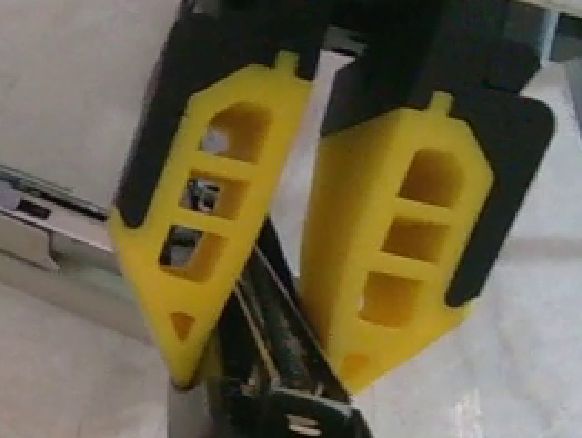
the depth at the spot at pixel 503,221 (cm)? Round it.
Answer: roughly 16 cm
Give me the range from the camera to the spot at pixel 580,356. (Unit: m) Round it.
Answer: roughly 0.32 m
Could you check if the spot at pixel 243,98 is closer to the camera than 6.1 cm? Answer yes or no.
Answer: no
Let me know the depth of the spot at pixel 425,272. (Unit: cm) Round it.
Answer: roughly 16 cm
